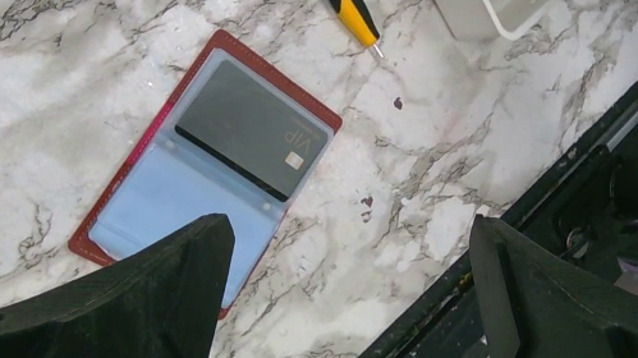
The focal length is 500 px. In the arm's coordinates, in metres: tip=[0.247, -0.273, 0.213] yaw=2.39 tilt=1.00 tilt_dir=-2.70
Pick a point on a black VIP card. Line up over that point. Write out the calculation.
Black VIP card: pixel (253, 129)
Going straight down, the gripper lands at: (212, 201)
Gap right in the image ≈ 0.024 m
Gap up in the image ≈ 0.046 m
Image right, in the arm's axes = (cos(yaw), sin(yaw)) = (cos(2.39), sin(2.39)) = (-0.731, 0.683)
Image up, in the arm's axes = (-sin(yaw), cos(yaw)) = (-0.683, -0.731)
Move = gap right × image right + gap up × image up = 0.024 × (-0.731, 0.683) + 0.046 × (-0.683, -0.731) = (-0.049, -0.017) m
New position = tip + move = (0.247, -0.273) + (-0.049, -0.017) = (0.198, -0.290) m
Length of the move = √((-0.049)² + (-0.017)²) = 0.052 m
Lined up before moving (within 0.02 m)? 0.052 ≥ 0.02, so no
